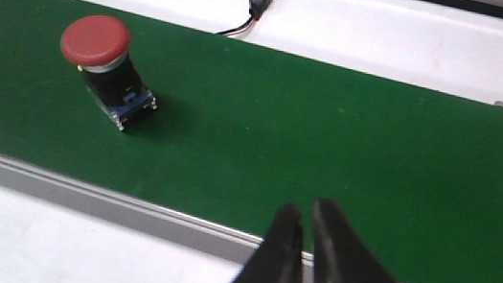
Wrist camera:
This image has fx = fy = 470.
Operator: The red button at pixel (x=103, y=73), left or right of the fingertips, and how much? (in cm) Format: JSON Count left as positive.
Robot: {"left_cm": 11.7}
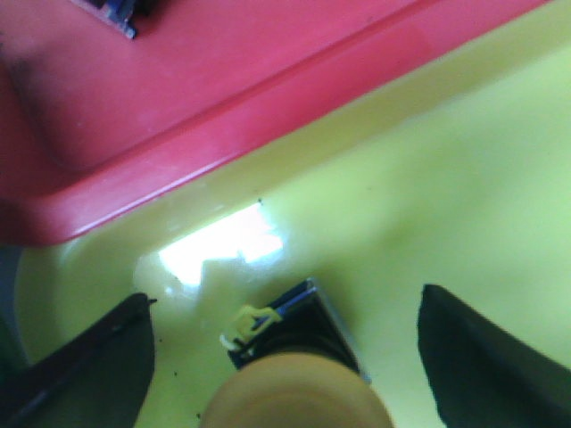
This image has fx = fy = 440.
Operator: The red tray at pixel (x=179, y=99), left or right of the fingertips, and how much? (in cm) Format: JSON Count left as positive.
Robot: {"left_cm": 3.8}
